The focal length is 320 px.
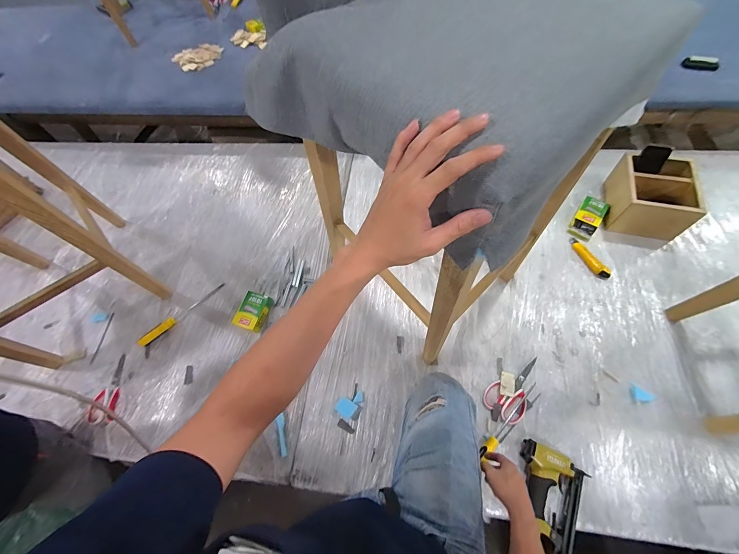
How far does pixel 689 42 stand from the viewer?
49.36 inches

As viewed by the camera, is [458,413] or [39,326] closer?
[458,413]

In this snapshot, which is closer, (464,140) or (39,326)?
(464,140)

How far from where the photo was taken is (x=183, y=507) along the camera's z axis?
26.1 cm

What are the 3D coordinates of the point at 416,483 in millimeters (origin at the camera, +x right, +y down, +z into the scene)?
(83, 366, 565)

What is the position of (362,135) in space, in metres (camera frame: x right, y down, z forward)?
(-0.008, -0.166, 0.375)

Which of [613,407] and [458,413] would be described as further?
[613,407]

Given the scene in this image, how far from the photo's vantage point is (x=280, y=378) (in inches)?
13.08

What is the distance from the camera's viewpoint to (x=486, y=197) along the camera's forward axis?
0.298 metres

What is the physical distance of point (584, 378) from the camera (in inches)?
33.45

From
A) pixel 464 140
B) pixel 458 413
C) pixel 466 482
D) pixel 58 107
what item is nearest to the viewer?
pixel 464 140

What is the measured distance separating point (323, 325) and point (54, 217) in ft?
2.602

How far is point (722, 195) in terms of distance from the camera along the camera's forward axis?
42.75 inches

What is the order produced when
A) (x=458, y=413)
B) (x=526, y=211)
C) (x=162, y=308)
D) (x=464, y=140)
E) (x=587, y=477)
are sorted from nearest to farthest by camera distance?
1. (x=464, y=140)
2. (x=526, y=211)
3. (x=458, y=413)
4. (x=587, y=477)
5. (x=162, y=308)

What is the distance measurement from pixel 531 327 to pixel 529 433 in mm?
283

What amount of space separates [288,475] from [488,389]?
1.818 ft

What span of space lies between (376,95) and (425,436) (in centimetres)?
59.1

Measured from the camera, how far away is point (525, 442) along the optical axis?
773mm

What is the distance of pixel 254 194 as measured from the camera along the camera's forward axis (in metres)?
1.230

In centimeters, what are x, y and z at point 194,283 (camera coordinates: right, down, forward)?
(-58.1, 2.2, 106.1)

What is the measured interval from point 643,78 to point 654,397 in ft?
2.654

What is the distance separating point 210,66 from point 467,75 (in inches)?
64.66

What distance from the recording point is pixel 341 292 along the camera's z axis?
0.333 m
